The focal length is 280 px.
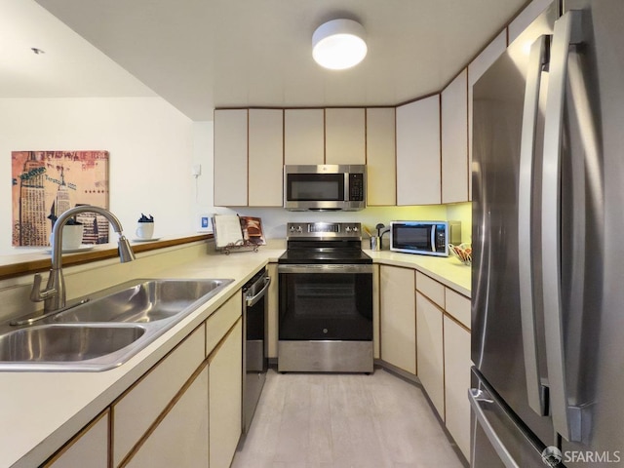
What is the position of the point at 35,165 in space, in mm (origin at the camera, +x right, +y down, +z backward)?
(-2873, -715, -2920)

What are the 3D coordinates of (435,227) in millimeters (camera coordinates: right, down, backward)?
(933, -48, -2125)

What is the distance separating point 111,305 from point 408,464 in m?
1.53

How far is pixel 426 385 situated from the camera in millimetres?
1755

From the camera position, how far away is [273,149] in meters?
2.44

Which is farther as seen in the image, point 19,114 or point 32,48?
point 19,114

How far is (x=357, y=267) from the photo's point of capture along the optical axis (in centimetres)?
206

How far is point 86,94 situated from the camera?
2865 millimetres

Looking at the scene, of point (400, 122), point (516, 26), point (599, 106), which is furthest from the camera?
point (400, 122)

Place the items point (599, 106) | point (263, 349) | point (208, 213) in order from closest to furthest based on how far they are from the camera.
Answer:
point (599, 106) < point (263, 349) < point (208, 213)

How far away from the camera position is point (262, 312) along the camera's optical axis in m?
1.89

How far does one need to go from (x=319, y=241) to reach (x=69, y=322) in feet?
6.38

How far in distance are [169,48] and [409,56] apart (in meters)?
1.42

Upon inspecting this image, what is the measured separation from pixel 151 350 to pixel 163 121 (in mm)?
2974

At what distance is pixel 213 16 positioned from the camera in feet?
4.52

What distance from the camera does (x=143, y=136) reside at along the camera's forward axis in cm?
294

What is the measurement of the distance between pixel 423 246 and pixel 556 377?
1.74 meters

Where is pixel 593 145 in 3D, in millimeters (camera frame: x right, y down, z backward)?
(493, -155, -492)

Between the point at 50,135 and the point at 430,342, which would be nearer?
the point at 430,342

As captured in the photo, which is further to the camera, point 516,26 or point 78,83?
point 78,83

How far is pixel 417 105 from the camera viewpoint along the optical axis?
89.4 inches

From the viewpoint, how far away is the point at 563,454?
56cm

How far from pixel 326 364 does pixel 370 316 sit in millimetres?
482
